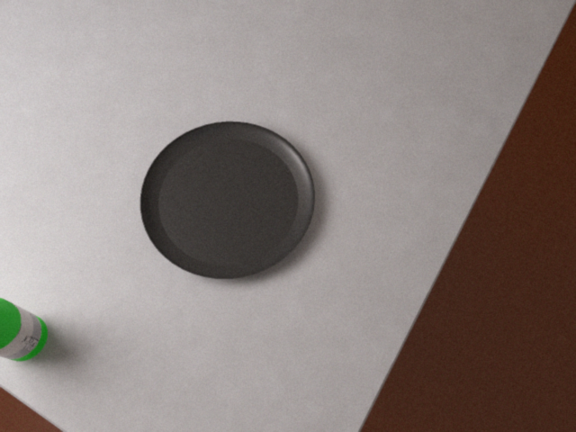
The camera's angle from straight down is 23°.
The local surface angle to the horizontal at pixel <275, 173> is 0°.
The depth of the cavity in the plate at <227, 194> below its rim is 0.009 m.
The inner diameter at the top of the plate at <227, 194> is 0.178 m.
